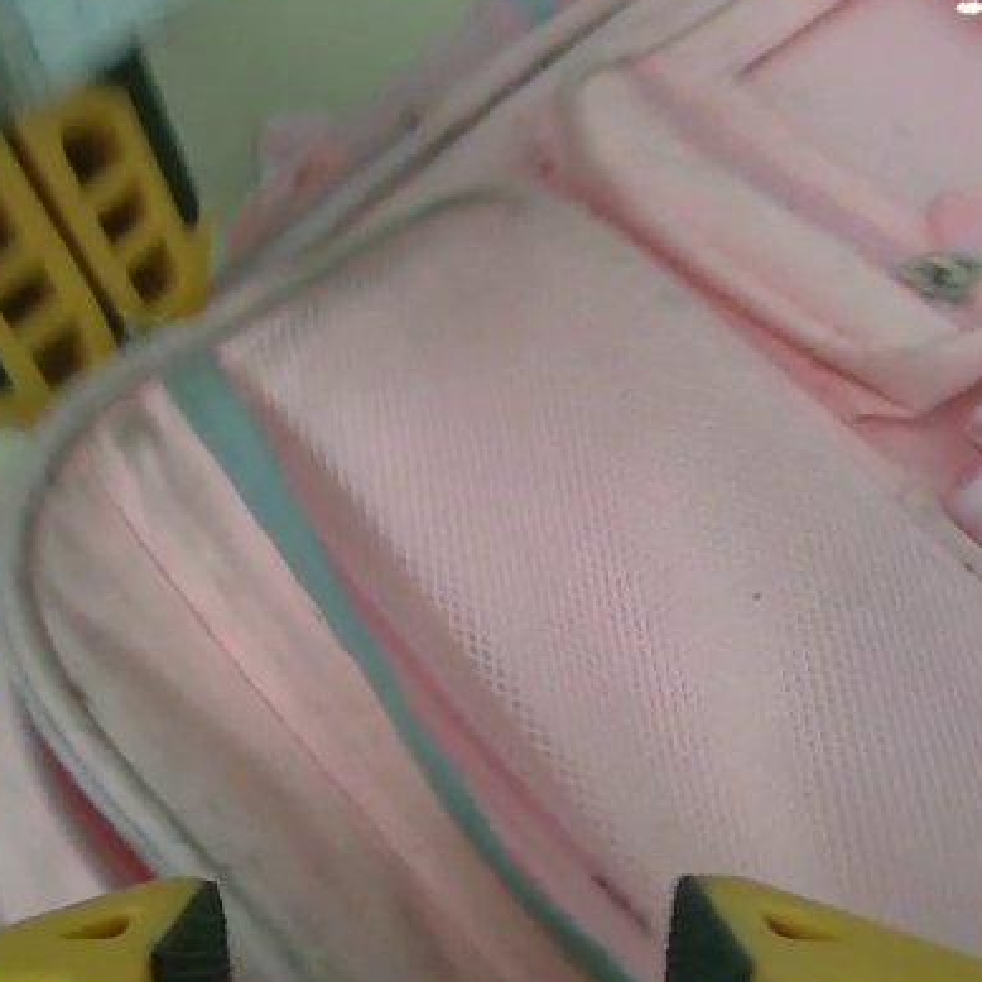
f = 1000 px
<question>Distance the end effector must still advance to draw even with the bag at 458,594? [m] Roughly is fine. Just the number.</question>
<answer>0.09</answer>
